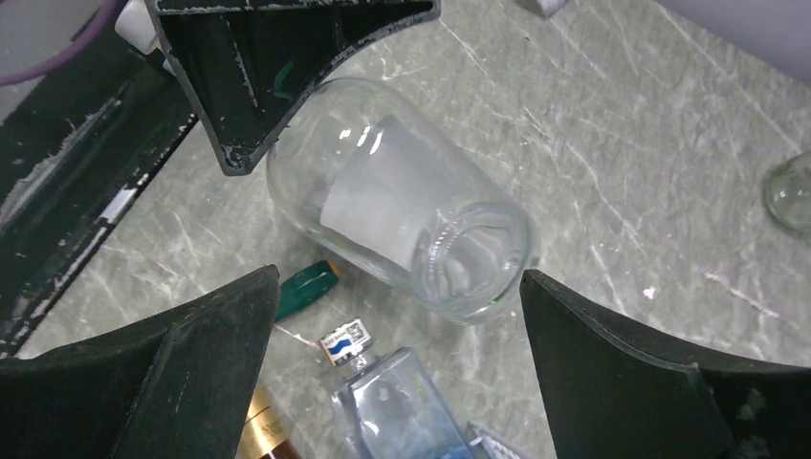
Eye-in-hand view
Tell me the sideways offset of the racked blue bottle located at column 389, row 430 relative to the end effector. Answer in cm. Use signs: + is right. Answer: -1.2
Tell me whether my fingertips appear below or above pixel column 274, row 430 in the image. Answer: above
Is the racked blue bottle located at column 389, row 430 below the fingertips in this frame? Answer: yes
